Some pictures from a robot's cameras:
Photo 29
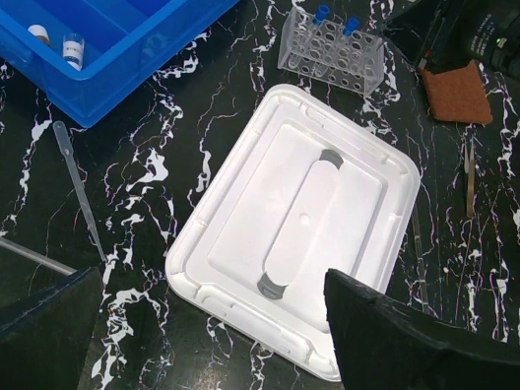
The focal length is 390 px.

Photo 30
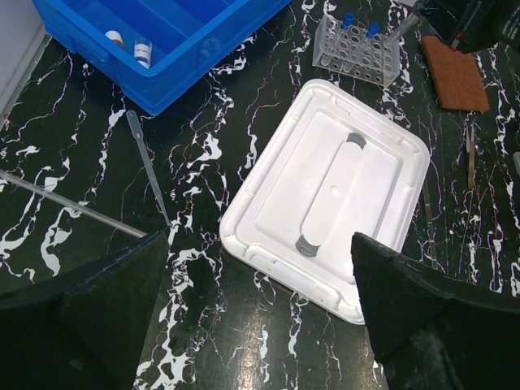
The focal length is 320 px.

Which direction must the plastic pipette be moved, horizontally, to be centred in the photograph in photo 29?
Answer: right
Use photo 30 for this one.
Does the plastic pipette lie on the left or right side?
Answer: left
